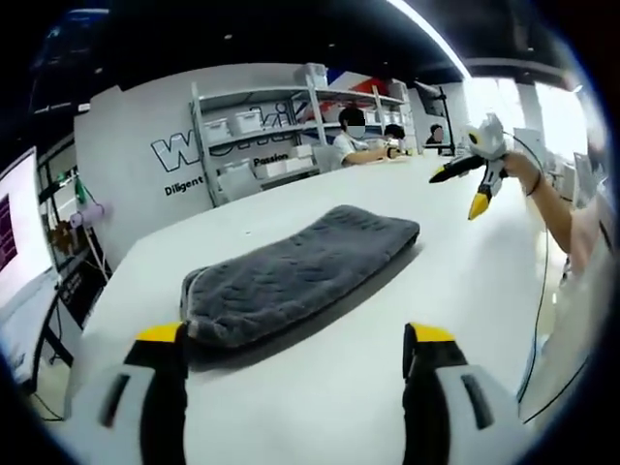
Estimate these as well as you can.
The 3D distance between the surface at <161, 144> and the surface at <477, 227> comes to 2.83 m.
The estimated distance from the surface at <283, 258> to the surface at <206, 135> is 2.10 m.
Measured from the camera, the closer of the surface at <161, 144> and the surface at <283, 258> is the surface at <283, 258>.
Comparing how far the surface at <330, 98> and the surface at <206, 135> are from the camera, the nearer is the surface at <206, 135>.
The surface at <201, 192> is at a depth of 2.26 m.
